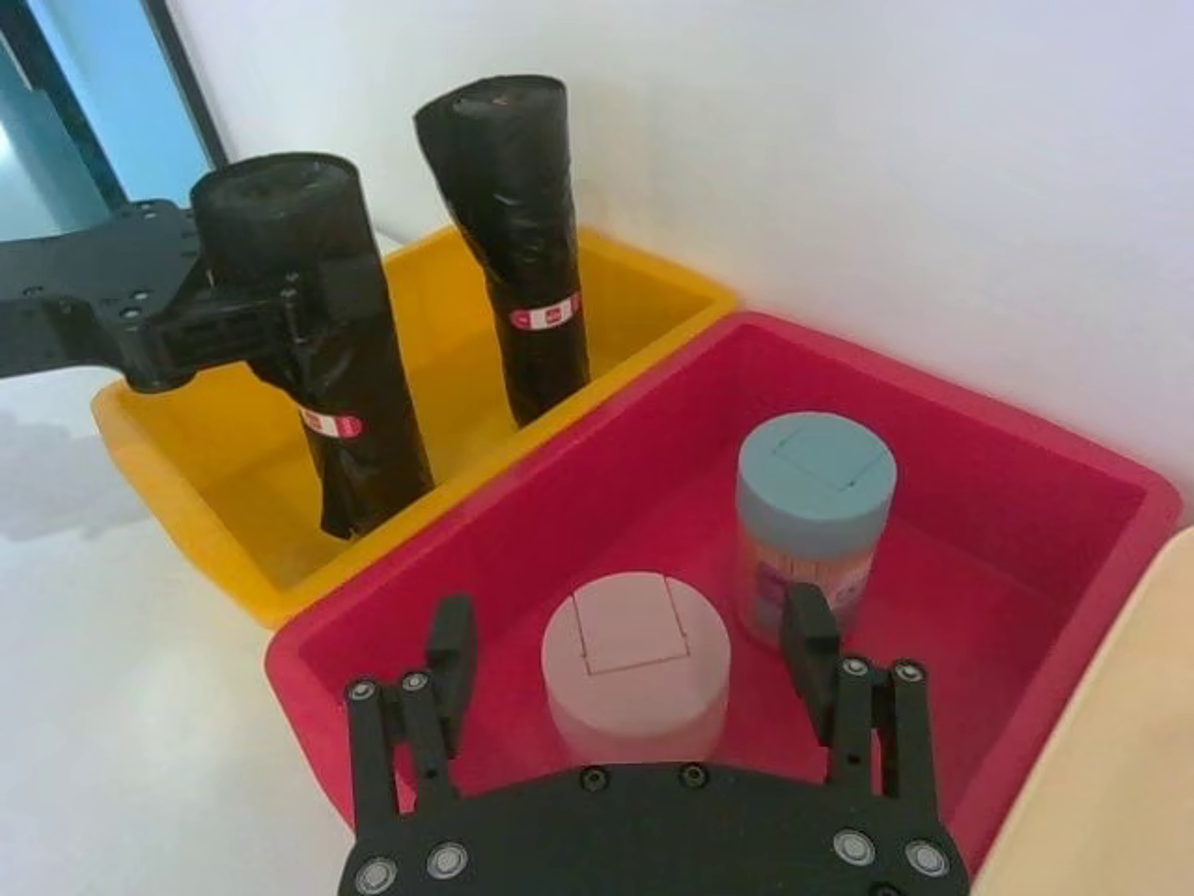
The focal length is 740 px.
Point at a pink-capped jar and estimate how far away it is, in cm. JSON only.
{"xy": [633, 672], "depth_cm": 18.1}
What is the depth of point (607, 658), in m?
0.185
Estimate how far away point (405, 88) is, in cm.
45.4
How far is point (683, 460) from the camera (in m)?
0.331
